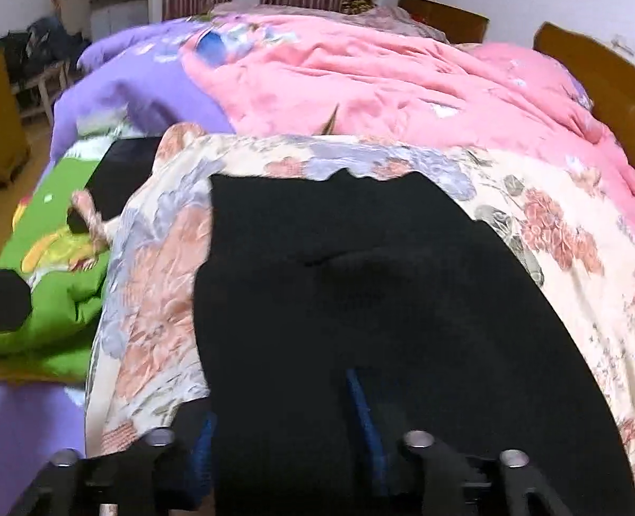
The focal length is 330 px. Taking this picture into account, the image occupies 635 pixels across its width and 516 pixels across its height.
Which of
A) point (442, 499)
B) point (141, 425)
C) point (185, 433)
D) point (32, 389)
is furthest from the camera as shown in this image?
point (32, 389)

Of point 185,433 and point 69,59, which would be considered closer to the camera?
point 185,433

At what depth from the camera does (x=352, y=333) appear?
0.410 ft

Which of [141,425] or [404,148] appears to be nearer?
[141,425]

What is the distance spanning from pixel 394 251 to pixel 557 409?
0.358 ft

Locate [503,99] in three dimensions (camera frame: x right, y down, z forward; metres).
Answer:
(0.496, -0.431, 0.700)

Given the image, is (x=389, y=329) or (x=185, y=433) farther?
(x=389, y=329)

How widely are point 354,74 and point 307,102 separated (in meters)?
0.210

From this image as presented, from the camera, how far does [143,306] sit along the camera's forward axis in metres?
0.145

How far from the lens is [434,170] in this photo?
0.240 metres

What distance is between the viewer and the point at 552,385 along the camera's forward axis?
0.379ft

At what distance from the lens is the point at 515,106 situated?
0.682 meters

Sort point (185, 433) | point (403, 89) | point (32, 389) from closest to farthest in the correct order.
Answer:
point (185, 433)
point (32, 389)
point (403, 89)

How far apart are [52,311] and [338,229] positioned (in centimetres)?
17.2

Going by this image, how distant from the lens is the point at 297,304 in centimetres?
13.0

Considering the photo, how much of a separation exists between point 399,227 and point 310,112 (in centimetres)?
27.6

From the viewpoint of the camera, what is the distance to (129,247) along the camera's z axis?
0.176 meters

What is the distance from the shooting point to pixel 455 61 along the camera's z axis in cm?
82.2

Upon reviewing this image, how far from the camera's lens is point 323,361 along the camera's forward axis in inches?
4.57

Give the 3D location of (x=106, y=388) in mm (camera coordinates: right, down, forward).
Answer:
(-104, 63, 130)

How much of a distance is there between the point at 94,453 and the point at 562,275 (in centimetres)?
32.2

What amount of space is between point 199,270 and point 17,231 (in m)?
0.278

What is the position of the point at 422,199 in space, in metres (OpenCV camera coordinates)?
(0.061, -0.035, 0.183)
